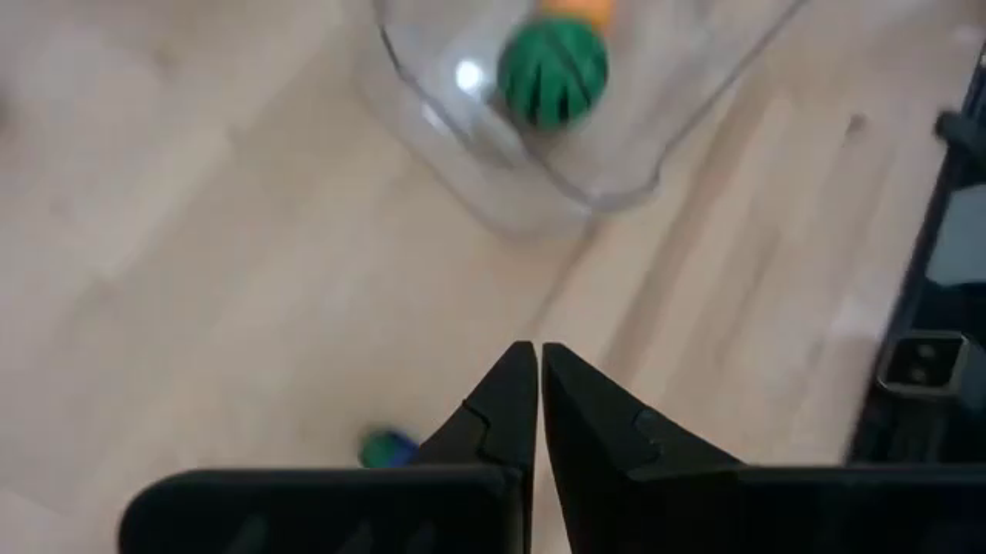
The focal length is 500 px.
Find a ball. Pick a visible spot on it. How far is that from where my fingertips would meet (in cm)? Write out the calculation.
Where the fingertips would meet: at (543, 369), depth ≈ 11.0 cm
Ball: at (552, 74), depth ≈ 25.8 cm
Forward = object depth − fingertip depth = 25.8 − 11.0 = 14.8 cm
Right of the fingertips ≈ 1.9 cm
Down from the fingertips ≈ -12.7 cm
Straight-line distance = √(forward² + right² + down²) = √(14.8² + 1.9² + (-12.7)²) = 19.6 cm
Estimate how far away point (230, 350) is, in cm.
24.5
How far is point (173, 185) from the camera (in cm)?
24.8
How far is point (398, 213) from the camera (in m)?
0.28
